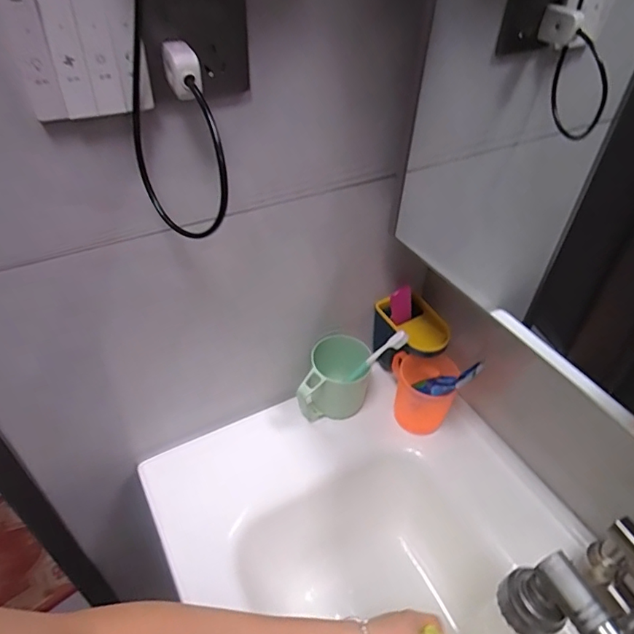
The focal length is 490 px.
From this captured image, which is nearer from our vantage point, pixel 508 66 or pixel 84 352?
pixel 84 352

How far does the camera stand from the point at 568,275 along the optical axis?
6.677ft

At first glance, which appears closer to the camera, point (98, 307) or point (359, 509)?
point (98, 307)

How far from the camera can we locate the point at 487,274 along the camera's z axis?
873 mm

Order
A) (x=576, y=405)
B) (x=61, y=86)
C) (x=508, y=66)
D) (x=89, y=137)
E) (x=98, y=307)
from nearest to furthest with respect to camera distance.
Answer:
(x=61, y=86) → (x=89, y=137) → (x=98, y=307) → (x=508, y=66) → (x=576, y=405)

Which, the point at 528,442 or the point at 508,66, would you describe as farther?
the point at 528,442

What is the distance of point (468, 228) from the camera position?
0.741m

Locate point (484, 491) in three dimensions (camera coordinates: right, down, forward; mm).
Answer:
(237, 247, 691)

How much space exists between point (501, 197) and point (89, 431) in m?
0.660

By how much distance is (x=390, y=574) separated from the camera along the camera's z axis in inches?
26.61

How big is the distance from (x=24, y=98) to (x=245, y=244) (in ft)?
0.831

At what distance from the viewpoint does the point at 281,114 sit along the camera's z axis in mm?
479

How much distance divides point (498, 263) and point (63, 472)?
0.748 meters

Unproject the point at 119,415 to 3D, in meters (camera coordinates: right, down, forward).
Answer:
(-0.244, 0.122, 0.606)

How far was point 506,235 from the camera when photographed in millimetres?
820

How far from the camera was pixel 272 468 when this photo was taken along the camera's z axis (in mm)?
686

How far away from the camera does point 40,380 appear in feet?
1.700

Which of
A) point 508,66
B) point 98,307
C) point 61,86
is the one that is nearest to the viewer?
point 61,86

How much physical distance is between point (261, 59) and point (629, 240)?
1.801 metres

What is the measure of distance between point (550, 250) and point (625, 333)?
119.7cm

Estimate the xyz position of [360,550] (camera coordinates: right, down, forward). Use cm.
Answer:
(6.0, 32.5, 68.1)

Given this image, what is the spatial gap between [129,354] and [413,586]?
0.491 m

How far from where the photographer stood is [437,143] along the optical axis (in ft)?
1.934
